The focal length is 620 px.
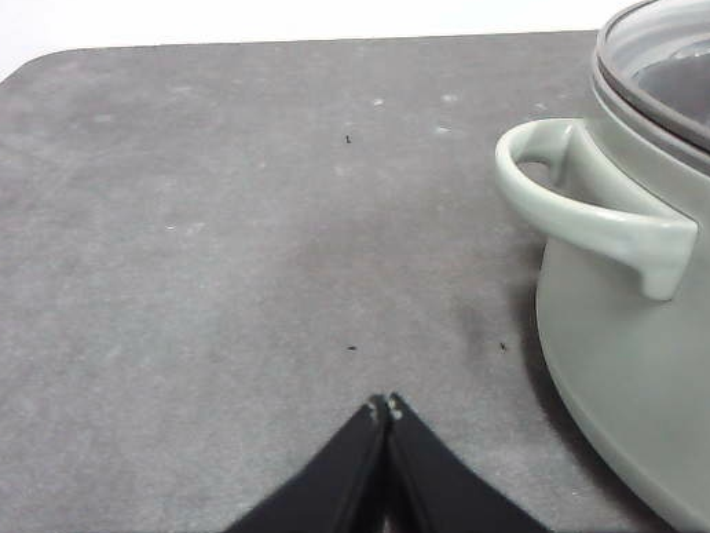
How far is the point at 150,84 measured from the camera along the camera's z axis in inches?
24.55

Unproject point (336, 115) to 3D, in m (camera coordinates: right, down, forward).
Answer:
(-0.016, -0.130, 0.544)

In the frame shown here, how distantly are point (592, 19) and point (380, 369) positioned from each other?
0.61m

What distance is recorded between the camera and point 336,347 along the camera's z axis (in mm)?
302

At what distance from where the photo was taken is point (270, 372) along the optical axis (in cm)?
29.0

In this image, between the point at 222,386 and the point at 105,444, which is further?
the point at 222,386

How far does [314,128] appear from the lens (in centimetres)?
52.0

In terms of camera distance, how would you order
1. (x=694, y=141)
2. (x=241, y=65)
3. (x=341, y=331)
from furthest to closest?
(x=241, y=65) → (x=341, y=331) → (x=694, y=141)

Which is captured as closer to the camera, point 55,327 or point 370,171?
point 55,327

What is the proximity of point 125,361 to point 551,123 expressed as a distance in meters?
0.22

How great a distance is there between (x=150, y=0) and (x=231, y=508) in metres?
0.63

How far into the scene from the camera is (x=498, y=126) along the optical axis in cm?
51.1

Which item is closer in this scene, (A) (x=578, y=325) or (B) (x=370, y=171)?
(A) (x=578, y=325)

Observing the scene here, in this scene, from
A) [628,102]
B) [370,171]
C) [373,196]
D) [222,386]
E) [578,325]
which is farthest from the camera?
[370,171]

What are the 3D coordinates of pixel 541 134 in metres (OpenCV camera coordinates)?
(0.064, -0.045, 0.214)

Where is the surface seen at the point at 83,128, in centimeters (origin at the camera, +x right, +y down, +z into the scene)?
(-22.6, -11.4, 53.9)

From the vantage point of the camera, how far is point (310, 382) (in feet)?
0.93

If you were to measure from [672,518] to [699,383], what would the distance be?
0.05 m

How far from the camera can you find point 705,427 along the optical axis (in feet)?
0.57

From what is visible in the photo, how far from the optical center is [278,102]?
0.57 meters

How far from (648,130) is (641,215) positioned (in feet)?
0.09

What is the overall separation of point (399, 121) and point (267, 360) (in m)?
0.29

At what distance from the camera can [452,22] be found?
72.4cm
